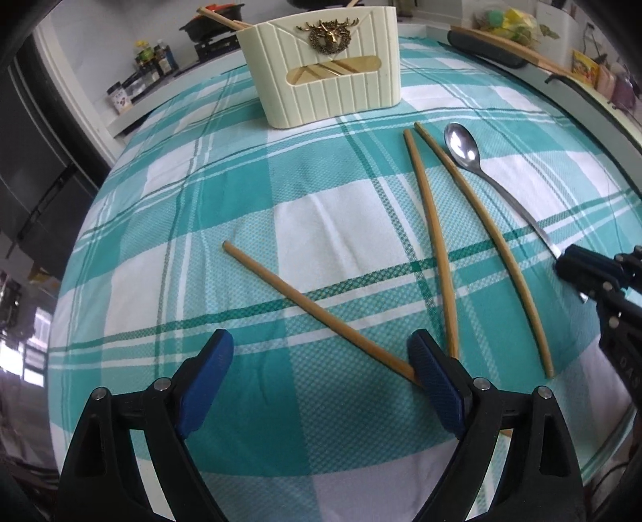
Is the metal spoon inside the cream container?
No, it's on the tablecloth.
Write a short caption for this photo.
Robot grippers over a kitchen table
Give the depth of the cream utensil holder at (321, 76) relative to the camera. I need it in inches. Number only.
7.5
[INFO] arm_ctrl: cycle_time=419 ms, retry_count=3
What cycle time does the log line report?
419 ms
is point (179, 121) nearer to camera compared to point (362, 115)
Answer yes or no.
No.
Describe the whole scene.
A table covered with a checked cloth holds several thin wooden sticks, a metal spoon and a cream ribbed container with a metal ornament on its front. Dark gripper fingers reach in from the bottom and right edges. Behind the table are kitchen counters with jars, a pan and assorted packages.
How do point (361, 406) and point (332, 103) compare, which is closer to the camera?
point (361, 406)
